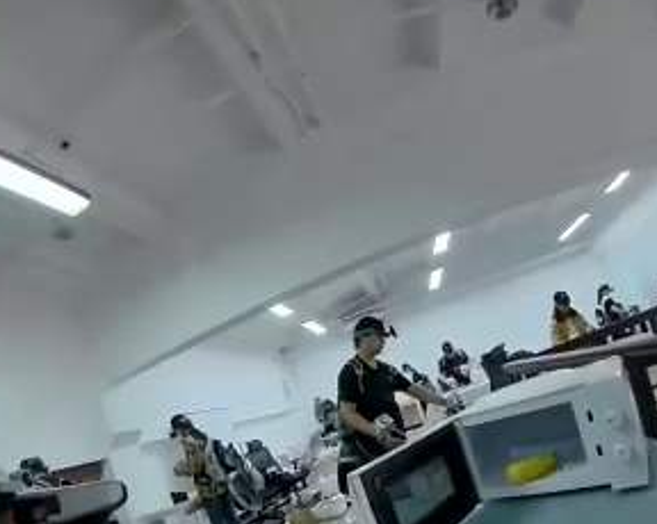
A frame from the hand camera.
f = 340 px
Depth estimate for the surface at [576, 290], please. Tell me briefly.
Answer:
The surface at [576, 290] sits 5215mm from the camera.
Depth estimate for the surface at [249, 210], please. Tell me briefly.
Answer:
The surface at [249, 210] sits 2920mm from the camera.
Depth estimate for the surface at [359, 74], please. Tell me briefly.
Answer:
The surface at [359, 74] sits 2849mm from the camera.
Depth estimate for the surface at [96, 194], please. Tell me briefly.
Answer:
The surface at [96, 194] sits 2386mm from the camera.
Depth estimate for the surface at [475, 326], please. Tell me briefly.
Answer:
The surface at [475, 326] sits 5400mm from the camera.
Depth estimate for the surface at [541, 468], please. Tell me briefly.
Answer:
The surface at [541, 468] sits 633mm from the camera.
